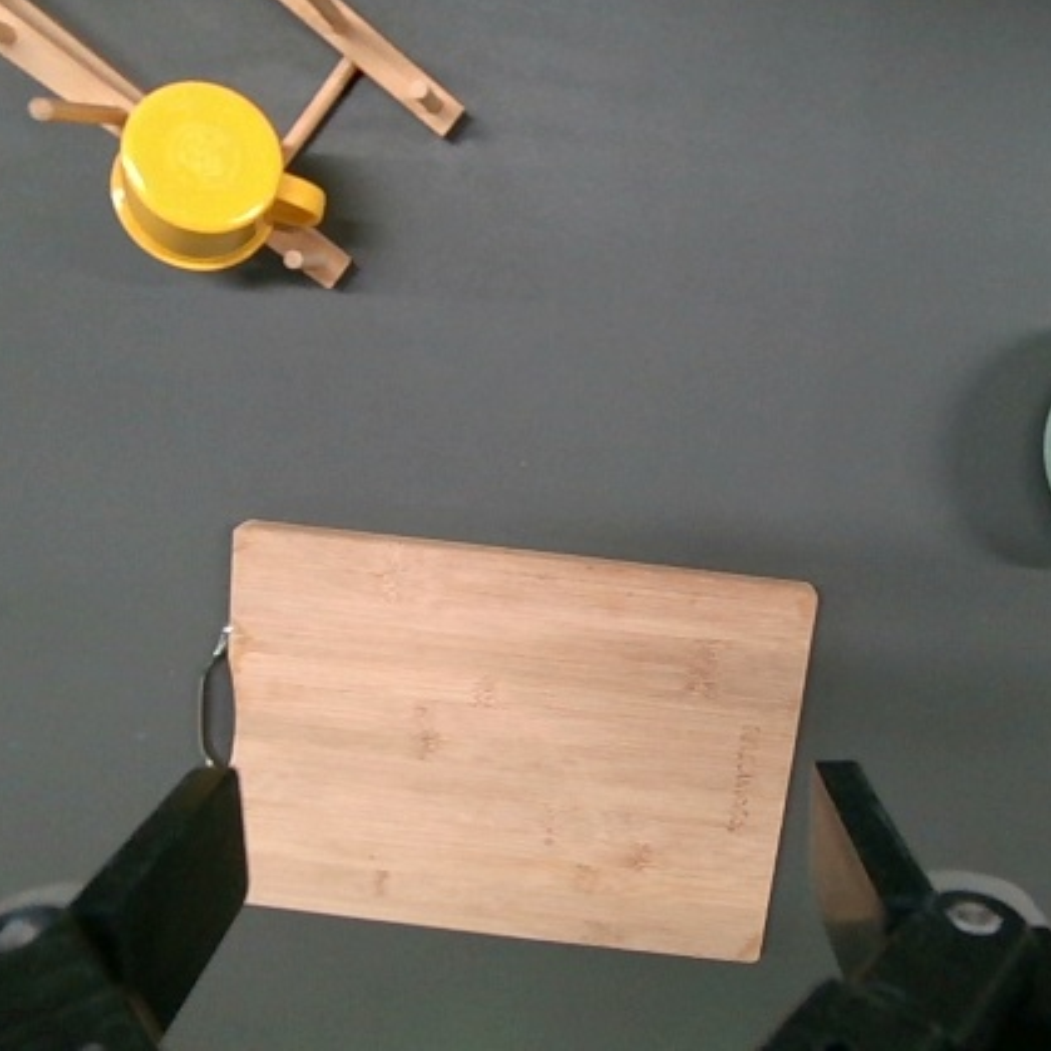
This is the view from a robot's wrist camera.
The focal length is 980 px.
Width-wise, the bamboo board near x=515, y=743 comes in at 32.4 centimetres.
